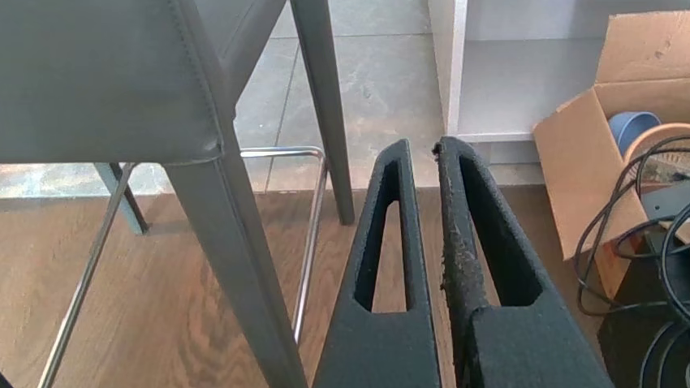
- pixel (187, 141) distance from lens: 304 mm
- pixel (11, 68) distance from lens: 281 mm
- Distance (pixel (385, 58), pixel (680, 114)): 677 mm
- estimated depth of pixel (385, 58): 1274 mm
- range to pixel (680, 114): 818 mm
- pixel (622, 131) range from camera: 770 mm
- Euclidean pixel (11, 68)–pixel (187, 141): 93 mm
